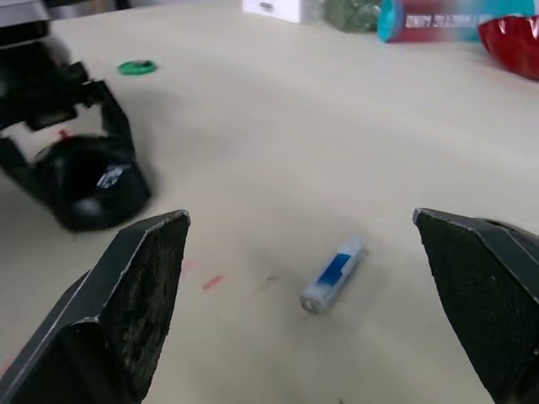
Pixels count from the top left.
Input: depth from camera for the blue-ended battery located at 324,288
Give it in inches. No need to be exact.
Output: approx. 7 inches
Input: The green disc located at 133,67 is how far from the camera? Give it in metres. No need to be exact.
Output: approx. 0.45 metres
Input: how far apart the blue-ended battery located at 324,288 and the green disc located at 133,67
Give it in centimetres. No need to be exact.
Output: approx. 41 centimetres
